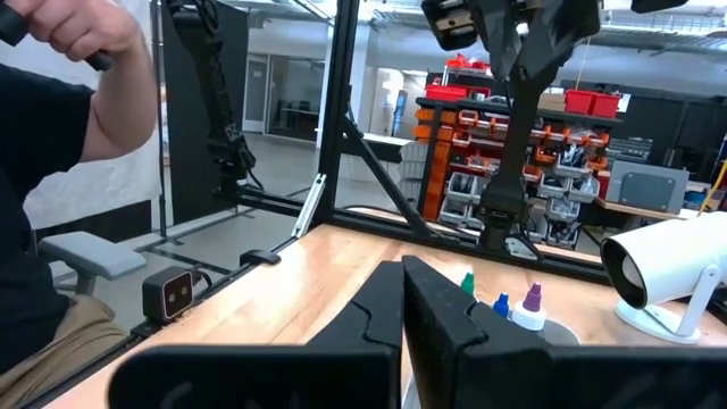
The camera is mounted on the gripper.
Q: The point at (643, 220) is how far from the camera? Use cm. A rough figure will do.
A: Estimated at 205 centimetres.
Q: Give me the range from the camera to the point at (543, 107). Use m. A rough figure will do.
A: Looks like 2.11 metres.
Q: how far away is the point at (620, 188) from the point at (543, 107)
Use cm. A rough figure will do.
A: Straight line: 62 centimetres.
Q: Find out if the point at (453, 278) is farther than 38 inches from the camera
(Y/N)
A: N
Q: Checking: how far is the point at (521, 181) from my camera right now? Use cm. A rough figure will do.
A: It's 67 centimetres away.
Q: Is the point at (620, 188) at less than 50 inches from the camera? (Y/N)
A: N
